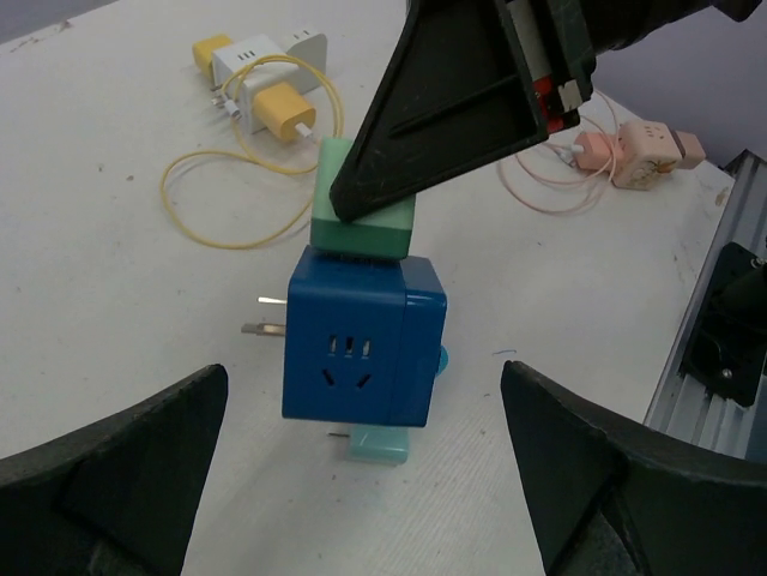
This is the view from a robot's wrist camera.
How far would the fingers have to move in a straight line to touch the blue cube in cm? Digits only. -> 2.4
